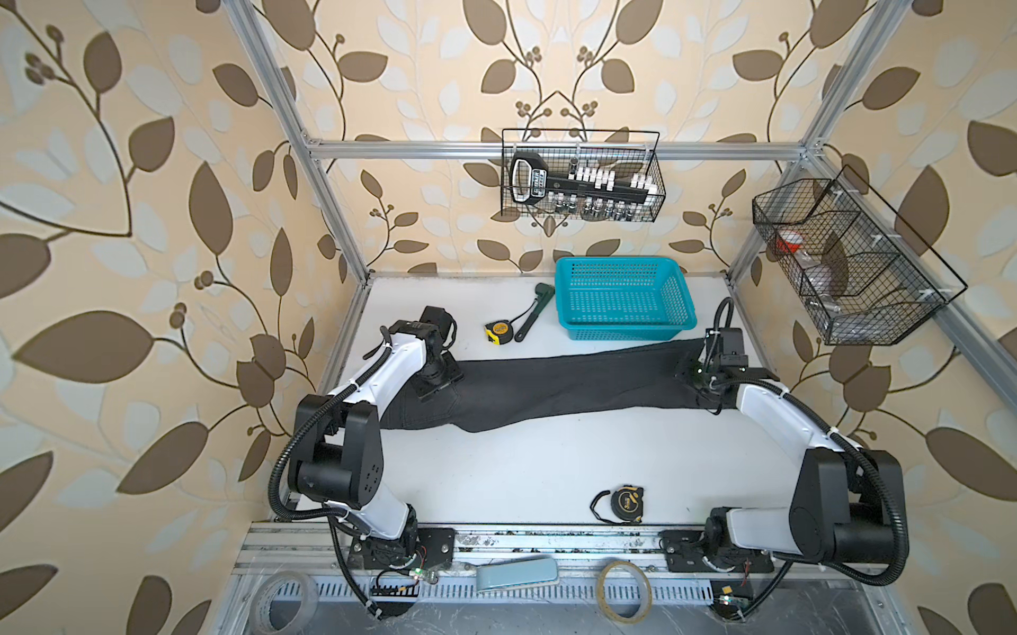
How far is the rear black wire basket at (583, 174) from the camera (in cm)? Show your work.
Actual size ≈ 21.4 cm
Edges: (583, 129), (583, 219)
Size in pixels = 219 − 129 = 90 px
Focal length ≈ 390 px
Depth = focal length × actual size ÷ size in pixels = 390 × 21.4 ÷ 90 = 92.7 cm
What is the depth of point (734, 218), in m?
1.11
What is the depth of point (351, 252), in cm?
118.5
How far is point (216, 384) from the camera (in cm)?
68.9
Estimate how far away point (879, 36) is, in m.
0.74
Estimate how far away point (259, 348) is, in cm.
78.8
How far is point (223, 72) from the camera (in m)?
0.70
